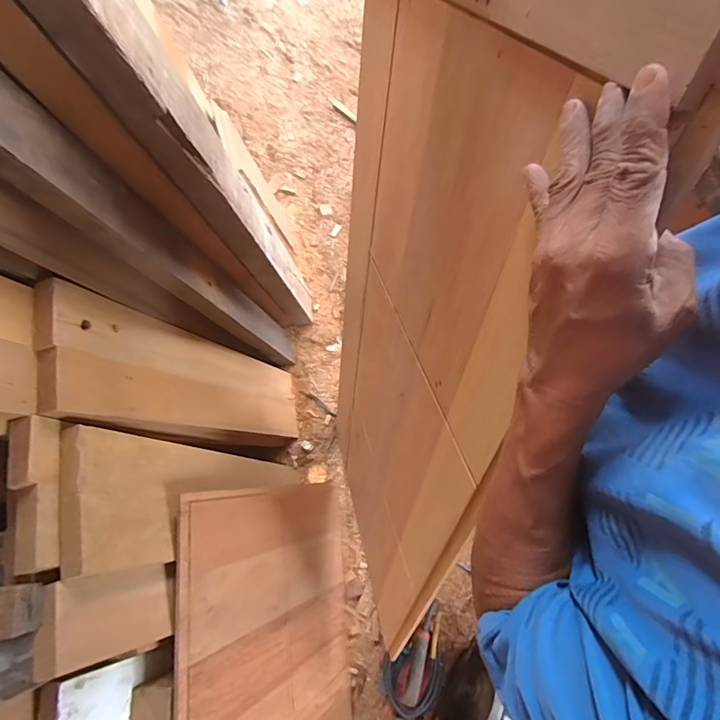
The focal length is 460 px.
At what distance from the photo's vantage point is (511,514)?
1.050 ft

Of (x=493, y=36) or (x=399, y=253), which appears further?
(x=399, y=253)

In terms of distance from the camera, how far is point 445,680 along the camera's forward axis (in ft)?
3.707

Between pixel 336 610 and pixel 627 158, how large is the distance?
3.958 feet

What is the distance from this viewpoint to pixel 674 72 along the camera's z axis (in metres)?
0.210

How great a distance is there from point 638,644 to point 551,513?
9.2 centimetres

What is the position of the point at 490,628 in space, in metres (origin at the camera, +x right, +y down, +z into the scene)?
(0.096, 0.197, 0.334)

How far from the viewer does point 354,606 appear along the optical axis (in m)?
1.199

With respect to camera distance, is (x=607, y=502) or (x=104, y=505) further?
(x=104, y=505)

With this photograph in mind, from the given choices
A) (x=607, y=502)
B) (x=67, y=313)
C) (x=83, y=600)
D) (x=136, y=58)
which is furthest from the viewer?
(x=67, y=313)

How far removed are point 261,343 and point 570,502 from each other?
3.191 feet

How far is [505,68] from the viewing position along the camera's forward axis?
1.138ft

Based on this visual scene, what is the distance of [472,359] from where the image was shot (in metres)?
0.462

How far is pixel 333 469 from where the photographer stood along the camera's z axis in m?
1.316

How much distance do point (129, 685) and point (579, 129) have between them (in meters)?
0.906

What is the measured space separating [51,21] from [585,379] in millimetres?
593

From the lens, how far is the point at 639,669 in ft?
0.704

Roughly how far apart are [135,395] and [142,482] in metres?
0.145

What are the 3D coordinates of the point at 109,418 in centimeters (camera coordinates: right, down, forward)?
(-39.8, 9.3, 72.4)

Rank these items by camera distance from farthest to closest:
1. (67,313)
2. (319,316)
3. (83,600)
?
(319,316) > (67,313) > (83,600)

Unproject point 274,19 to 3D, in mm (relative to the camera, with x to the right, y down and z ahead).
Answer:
(-325, -1287, 1722)

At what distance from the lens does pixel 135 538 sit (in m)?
0.683
